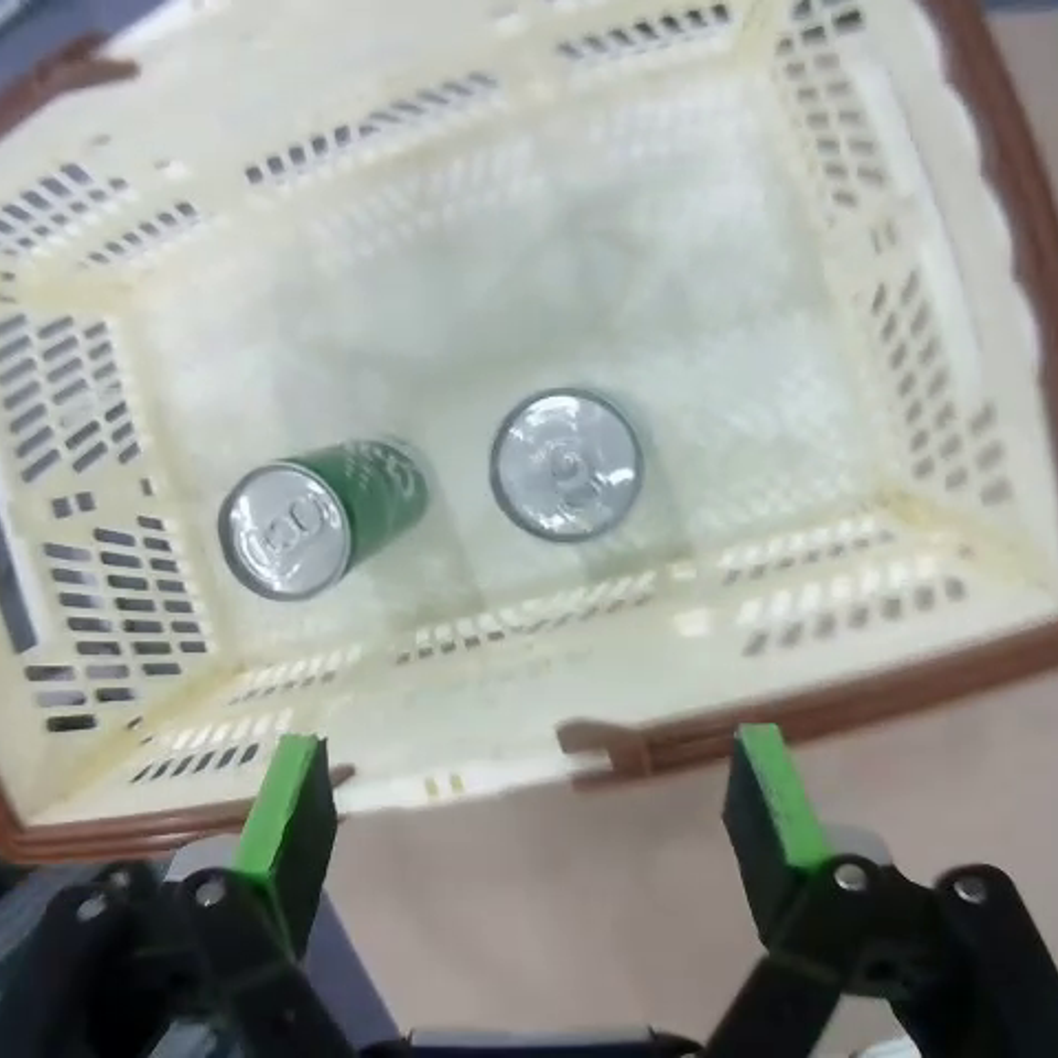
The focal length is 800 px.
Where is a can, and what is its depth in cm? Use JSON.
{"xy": [307, 516], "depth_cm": 27.5}
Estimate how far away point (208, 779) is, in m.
0.266
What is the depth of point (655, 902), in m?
0.423
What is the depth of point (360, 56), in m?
0.246
